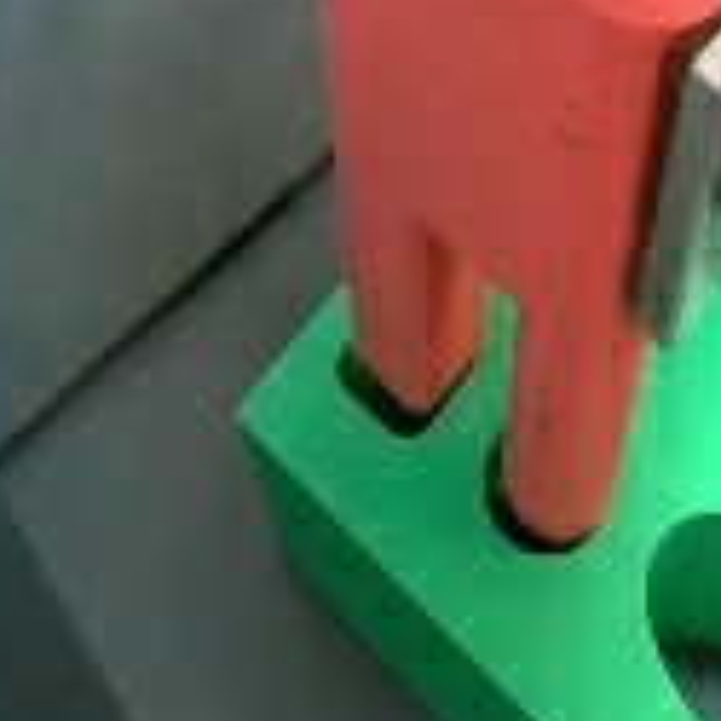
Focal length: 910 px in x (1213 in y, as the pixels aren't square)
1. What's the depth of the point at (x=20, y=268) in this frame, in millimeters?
~270 millimeters.
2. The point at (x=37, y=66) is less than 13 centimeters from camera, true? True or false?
False.
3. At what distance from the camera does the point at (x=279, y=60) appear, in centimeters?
~29.9 centimeters.
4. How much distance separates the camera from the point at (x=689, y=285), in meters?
~0.126 meters.
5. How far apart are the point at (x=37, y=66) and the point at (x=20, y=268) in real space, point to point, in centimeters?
~4.4 centimeters.
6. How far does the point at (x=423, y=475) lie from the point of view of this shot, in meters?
~0.197 meters.
